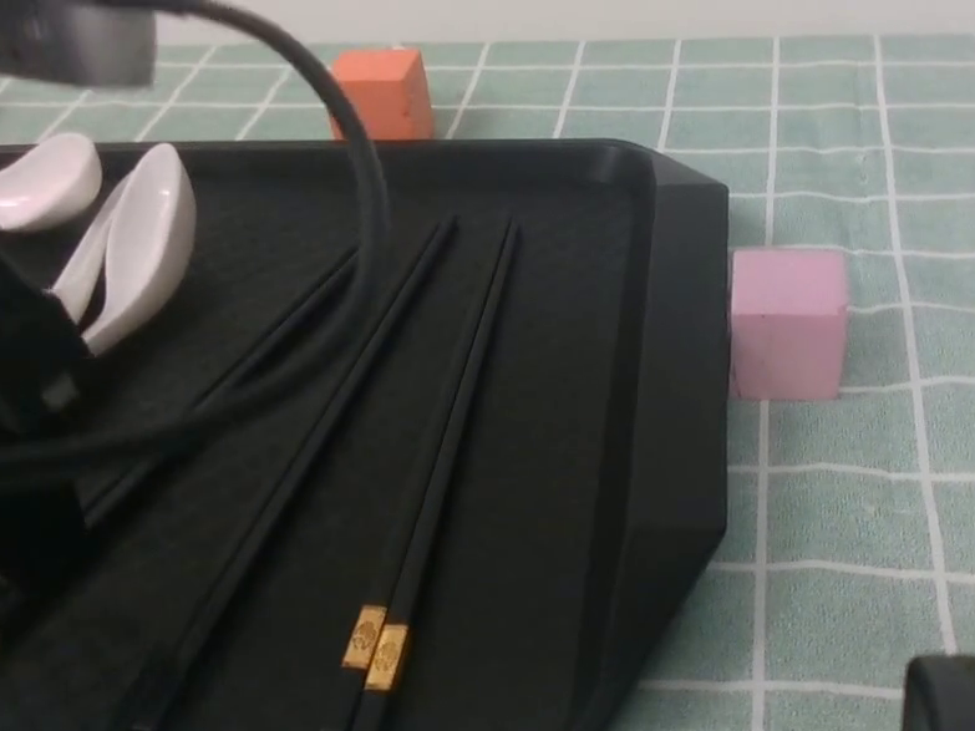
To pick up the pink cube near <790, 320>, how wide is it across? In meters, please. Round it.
0.04 meters.
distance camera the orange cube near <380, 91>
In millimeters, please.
482 millimeters.
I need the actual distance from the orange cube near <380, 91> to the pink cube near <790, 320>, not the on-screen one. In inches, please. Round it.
9 inches.
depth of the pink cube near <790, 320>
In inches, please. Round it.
14 inches.
